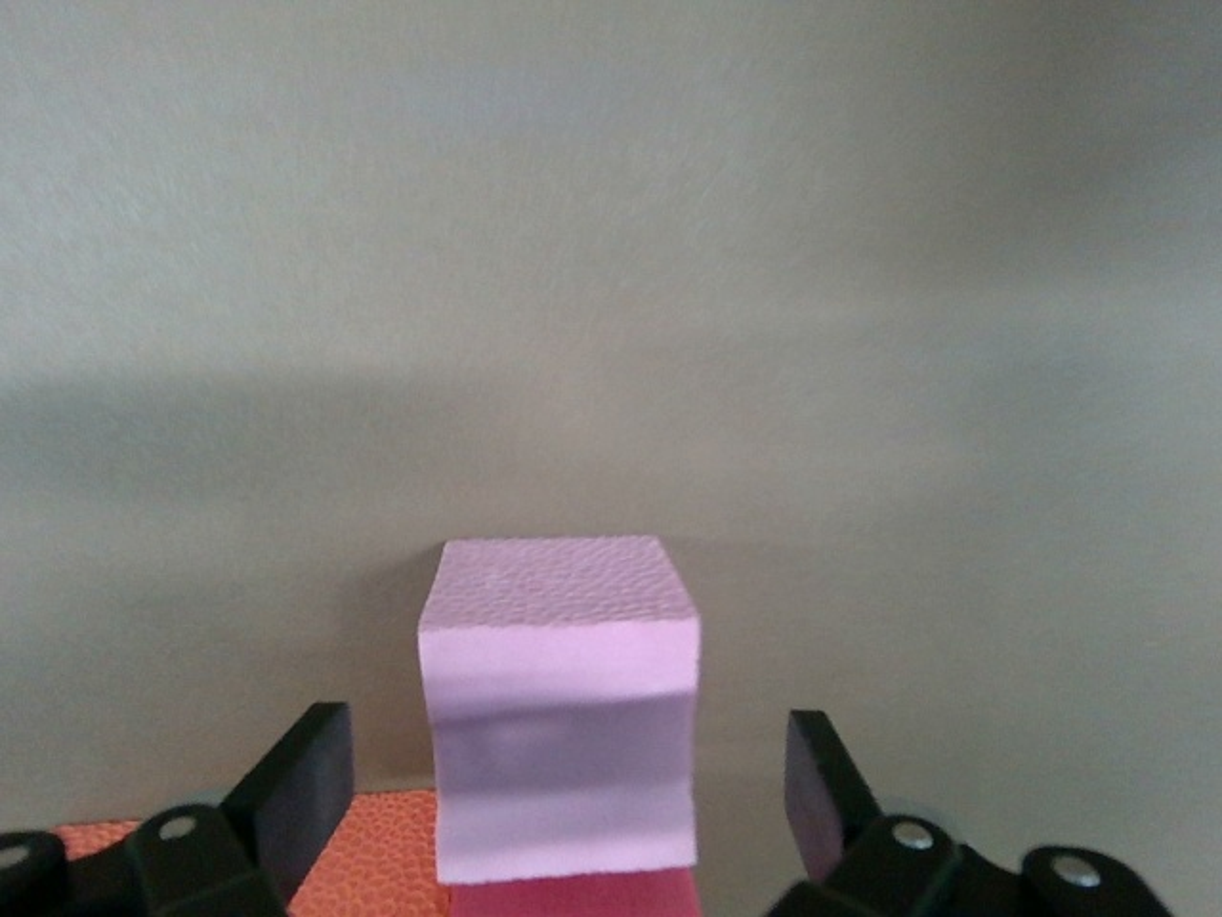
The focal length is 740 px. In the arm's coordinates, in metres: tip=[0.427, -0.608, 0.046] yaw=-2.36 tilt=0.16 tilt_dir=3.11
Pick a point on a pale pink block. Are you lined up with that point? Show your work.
Pale pink block: at (558, 698)
Spot straight below the gripper: (570, 746)
Offset right in the picture: about -0.002 m
Offset up in the picture: about 0.013 m
Picture right, in the arm's axes = (cos(yaw), sin(yaw)) = (cos(-2.36), sin(-2.36)) = (-0.710, -0.704)
Picture up, in the arm's axes = (-sin(yaw), cos(yaw)) = (0.704, -0.710)
Move = offset right * picture right + offset up * picture up = -0.002 * (-0.710, -0.704) + 0.013 * (0.704, -0.710) = (0.011, -0.008) m
New position = tip + move = (0.427, -0.608) + (0.011, -0.008) = (0.438, -0.616) m
Length of the move = sqrt(0.011^2 + (-0.008)^2) = 0.014 m
Lined up (within 0.02 m)? 0.014 < 0.02, so yes
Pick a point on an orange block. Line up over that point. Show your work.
Orange block: at (365, 870)
Spot straight below the gripper: (570, 746)
Offset right in the picture: about -0.054 m
Offset up in the picture: about -0.048 m
Picture right, in the arm's axes = (cos(yaw), sin(yaw)) = (cos(-2.36), sin(-2.36)) = (-0.710, -0.704)
Picture up, in the arm's axes = (-sin(yaw), cos(yaw)) = (0.704, -0.710)
Move = offset right * picture right + offset up * picture up = -0.054 * (-0.710, -0.704) + (-0.048) * (0.704, -0.710) = (0.005, 0.072) m
New position = tip + move = (0.427, -0.608) + (0.005, 0.072) = (0.432, -0.536) m
Length of the move = sqrt(0.005^2 + 0.072^2) = 0.072 m
Already lined up (within 0.02 m)? 0.072 >= 0.02, so no
